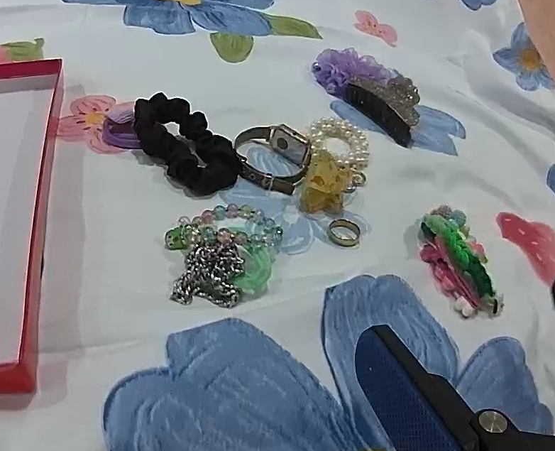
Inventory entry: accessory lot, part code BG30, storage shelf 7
How far back from the lens is the black scrunchie at (x=183, y=152)? (in centimetres) Just the number.
29.1

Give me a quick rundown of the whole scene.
Hair accessories and jewelry are laid out in loose groups, including a black scrunchie, a watch, beaded bracelets, a silver chain and a ring. Part of a red-edged box or tray shows at the left. A dark blue gripper jaw reaches in at the lower right.

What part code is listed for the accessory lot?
The part code is BG30.

Is it the surface at (x=108, y=229) or the surface at (x=287, y=207) that's closer to the camera?
surface at (x=108, y=229)

Please identify which of the wristwatch at (x=275, y=155) and the shallow red tray at (x=45, y=190) is nearest the camera.
shallow red tray

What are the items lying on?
A white floral-print cloth

hey which is further back, the surface at (x=544, y=166) or the surface at (x=407, y=40)
surface at (x=407, y=40)

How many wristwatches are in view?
There is one wristwatch.

